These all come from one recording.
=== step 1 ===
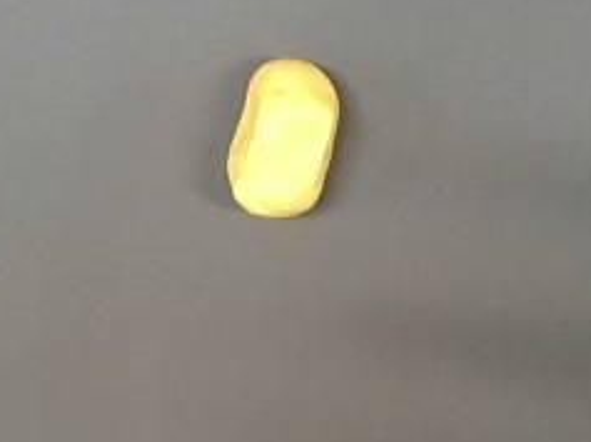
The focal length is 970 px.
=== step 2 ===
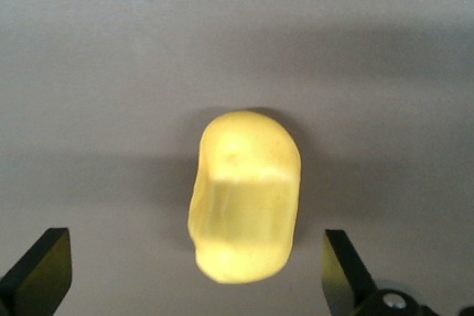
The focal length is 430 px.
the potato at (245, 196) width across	5.6 cm.
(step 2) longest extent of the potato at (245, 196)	9.1 cm.
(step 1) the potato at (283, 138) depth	55.0 cm.
